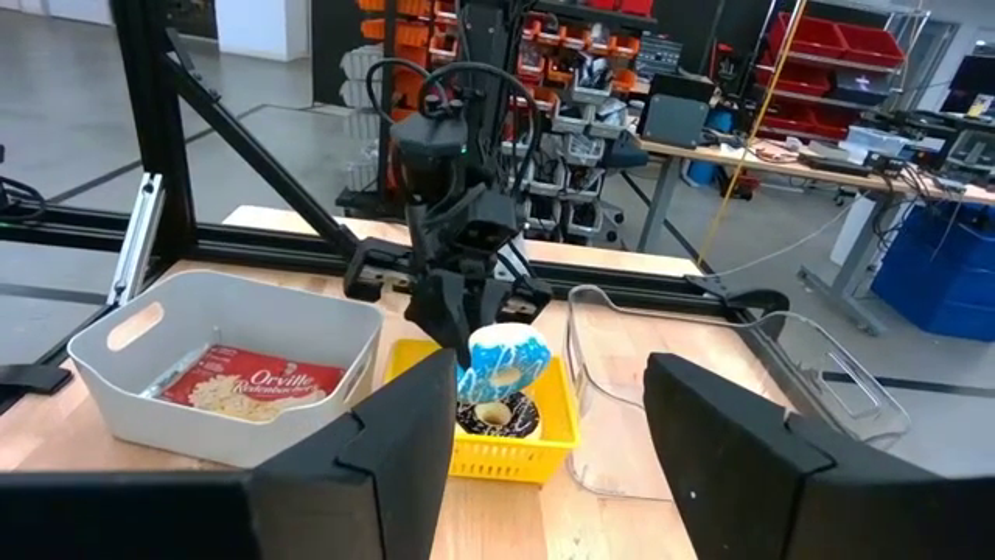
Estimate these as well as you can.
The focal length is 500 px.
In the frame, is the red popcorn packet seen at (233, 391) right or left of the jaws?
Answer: Left
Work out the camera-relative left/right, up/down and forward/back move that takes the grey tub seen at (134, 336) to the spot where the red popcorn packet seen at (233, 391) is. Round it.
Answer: 7 centimeters right, then 5 centimeters down, then 2 centimeters forward
